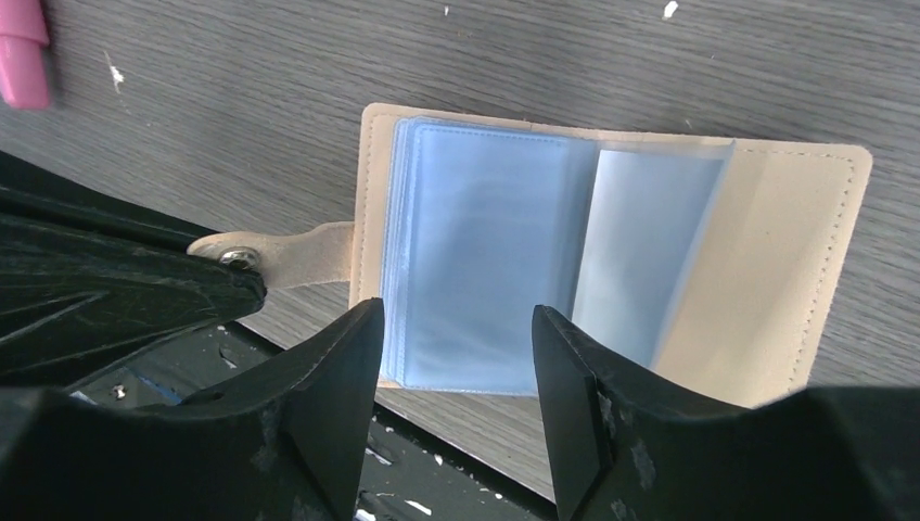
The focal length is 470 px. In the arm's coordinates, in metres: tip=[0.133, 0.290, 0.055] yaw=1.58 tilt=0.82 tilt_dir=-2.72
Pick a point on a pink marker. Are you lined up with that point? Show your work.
Pink marker: pixel (24, 33)
Going straight down, the gripper lands at: (478, 301)
Offset right in the image: about -0.264 m
Offset up in the image: about 0.123 m
Image right, in the arm's axes = (cos(yaw), sin(yaw)) = (cos(1.58), sin(1.58)) = (-0.009, 1.000)
Image up, in the arm's axes = (-sin(yaw), cos(yaw)) = (-1.000, -0.009)
Move = offset right * image right + offset up * image up = -0.264 * (-0.009, 1.000) + 0.123 * (-1.000, -0.009) = (-0.121, -0.265) m
Target = tip + move = (0.133, 0.290) + (-0.121, -0.265) = (0.012, 0.025) m
Distance to move = sqrt((-0.121)^2 + (-0.265)^2) = 0.291 m
Lined up (within 0.02 m)? 0.291 >= 0.02, so no
